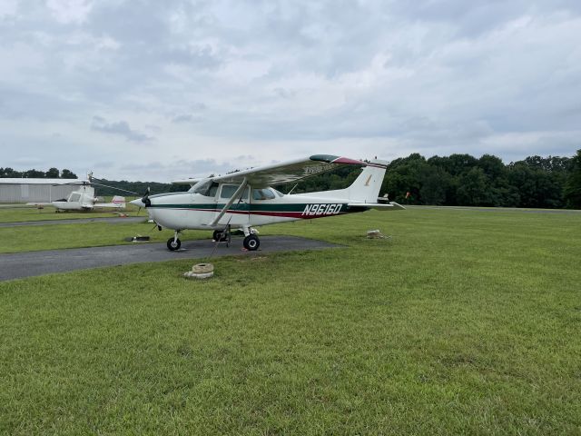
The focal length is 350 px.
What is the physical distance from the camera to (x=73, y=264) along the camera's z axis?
8391 millimetres

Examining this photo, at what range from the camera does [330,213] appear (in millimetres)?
13422

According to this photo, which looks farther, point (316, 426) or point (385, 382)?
point (385, 382)

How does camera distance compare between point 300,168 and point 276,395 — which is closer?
point 276,395

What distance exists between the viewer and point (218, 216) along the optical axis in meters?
10.8

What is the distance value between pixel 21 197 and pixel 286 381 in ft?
255

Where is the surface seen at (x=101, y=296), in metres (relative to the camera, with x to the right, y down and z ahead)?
(-3.09, 1.28, 5.75)

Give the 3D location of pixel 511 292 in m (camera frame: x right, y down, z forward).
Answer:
(3.77, 1.28, 6.00)

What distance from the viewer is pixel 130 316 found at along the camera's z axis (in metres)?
4.79

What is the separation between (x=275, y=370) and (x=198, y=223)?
325 inches

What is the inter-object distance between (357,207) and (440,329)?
9.45m

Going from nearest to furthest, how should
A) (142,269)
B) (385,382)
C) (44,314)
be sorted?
(385,382) → (44,314) → (142,269)

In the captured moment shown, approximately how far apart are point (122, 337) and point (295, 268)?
463 centimetres

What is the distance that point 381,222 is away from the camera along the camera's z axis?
2250 cm

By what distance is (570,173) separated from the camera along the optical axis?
7194cm

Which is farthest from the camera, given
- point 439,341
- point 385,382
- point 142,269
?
point 142,269

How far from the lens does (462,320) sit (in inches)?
183

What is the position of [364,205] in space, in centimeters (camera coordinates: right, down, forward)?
(285, -47, 1354)

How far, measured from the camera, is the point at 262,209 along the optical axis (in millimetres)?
12000

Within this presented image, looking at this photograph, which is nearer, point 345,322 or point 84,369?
point 84,369

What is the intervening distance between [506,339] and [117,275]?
22.2 feet

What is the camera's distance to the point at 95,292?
19.7 feet

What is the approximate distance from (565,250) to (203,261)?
10503mm
